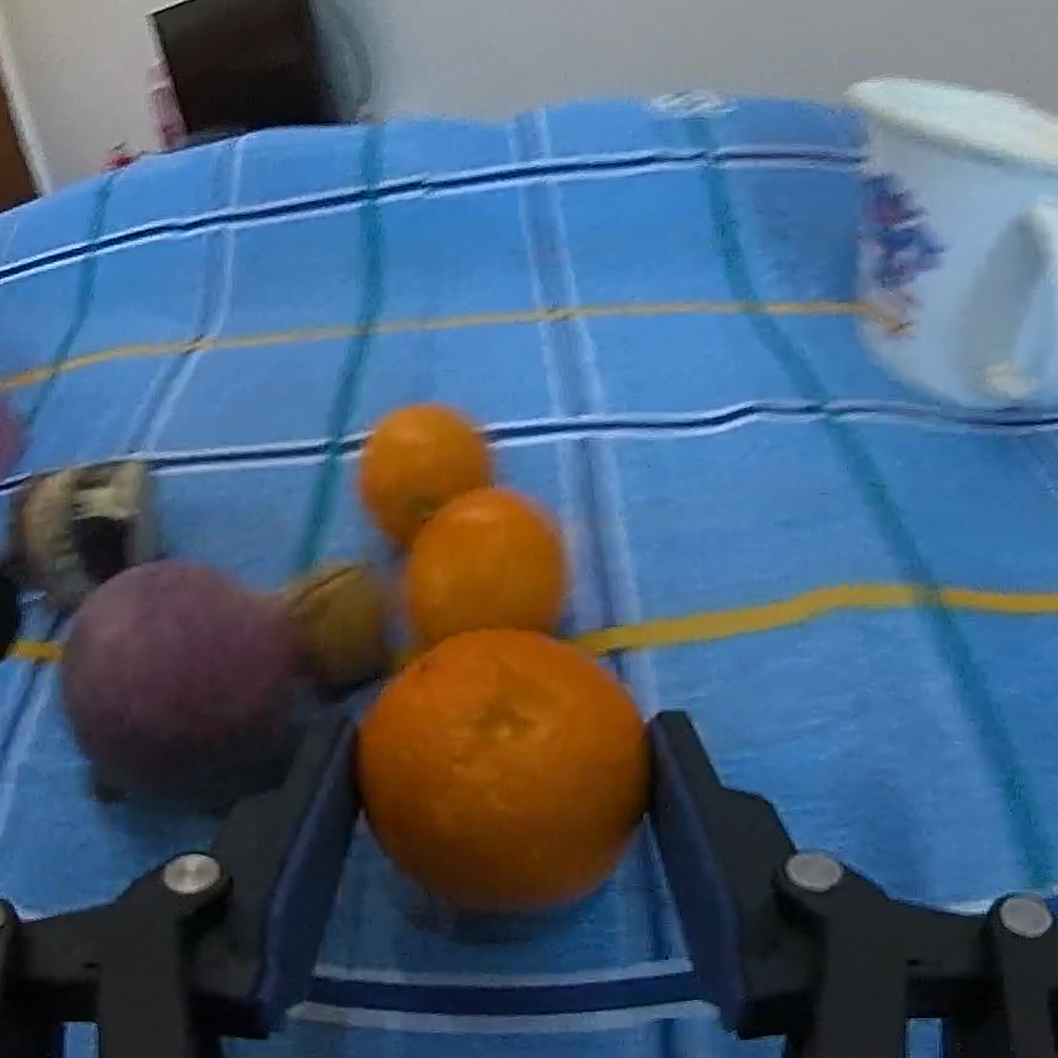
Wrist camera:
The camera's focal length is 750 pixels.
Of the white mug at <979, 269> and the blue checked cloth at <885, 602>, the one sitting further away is the white mug.
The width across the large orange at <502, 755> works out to 4 cm.
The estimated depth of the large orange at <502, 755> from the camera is 10 cm.
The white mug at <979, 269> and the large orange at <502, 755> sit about 20 cm from each other.
